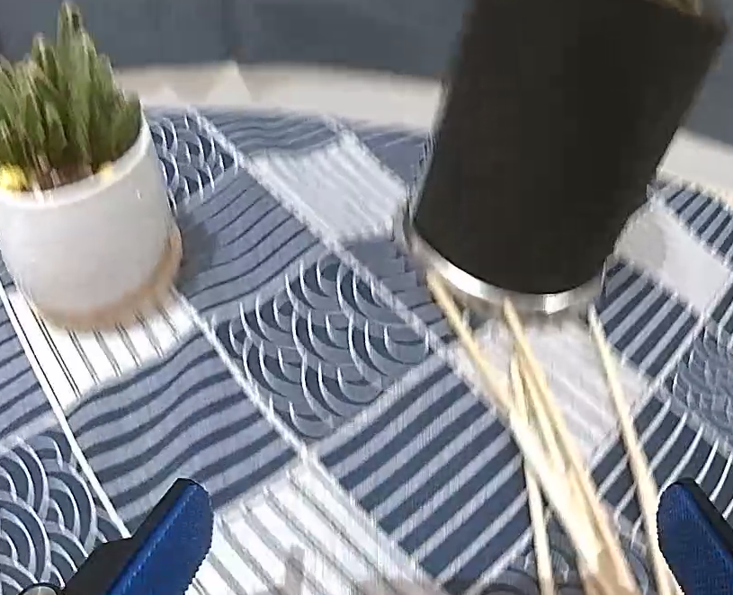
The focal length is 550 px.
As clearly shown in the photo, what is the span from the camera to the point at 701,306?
0.270 meters

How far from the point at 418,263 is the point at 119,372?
14.1 cm

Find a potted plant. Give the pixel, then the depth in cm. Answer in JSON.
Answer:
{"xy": [70, 185], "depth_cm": 18.6}

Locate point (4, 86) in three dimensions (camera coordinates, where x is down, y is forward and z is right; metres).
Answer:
(-0.085, 0.174, -0.146)

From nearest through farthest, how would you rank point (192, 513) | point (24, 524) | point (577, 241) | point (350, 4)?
point (192, 513), point (24, 524), point (577, 241), point (350, 4)

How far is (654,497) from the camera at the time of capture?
0.618 ft

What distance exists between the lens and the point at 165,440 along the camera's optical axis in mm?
182

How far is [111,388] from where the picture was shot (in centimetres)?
19.3

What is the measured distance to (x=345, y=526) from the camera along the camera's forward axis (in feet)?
0.561

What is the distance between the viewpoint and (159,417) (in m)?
0.188

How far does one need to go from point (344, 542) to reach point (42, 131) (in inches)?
7.32

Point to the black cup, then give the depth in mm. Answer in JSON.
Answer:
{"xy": [565, 122], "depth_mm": 203}

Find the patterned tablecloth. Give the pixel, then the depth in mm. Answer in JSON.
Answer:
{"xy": [12, 409], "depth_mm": 179}

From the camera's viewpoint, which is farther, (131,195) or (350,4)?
(350,4)

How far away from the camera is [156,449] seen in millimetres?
179

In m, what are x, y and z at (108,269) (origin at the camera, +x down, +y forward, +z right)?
(-0.013, 0.213, -0.108)

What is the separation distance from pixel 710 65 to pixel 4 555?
33.2 cm

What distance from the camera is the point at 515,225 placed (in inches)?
9.40

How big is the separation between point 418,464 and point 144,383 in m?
0.107

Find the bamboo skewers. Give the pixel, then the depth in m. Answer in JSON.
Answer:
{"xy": [601, 553], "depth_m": 0.172}
